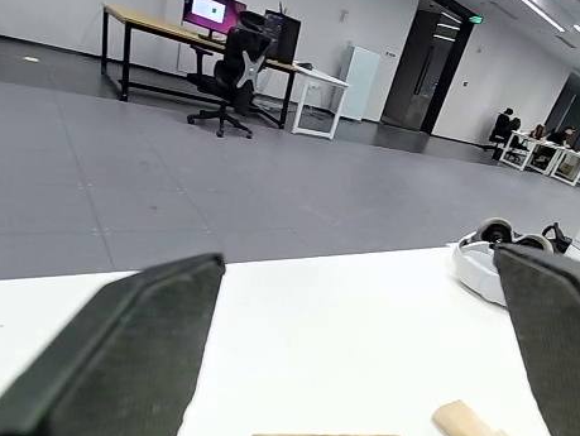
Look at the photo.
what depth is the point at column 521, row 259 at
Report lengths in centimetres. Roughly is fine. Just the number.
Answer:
8
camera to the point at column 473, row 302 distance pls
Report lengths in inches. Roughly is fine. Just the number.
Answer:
25
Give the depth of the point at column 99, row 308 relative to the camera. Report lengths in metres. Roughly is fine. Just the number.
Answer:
0.07
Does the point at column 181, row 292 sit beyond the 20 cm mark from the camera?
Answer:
No.
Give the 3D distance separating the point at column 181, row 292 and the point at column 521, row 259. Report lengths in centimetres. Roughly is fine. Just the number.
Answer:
7
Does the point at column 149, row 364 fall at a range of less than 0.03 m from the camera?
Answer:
No.
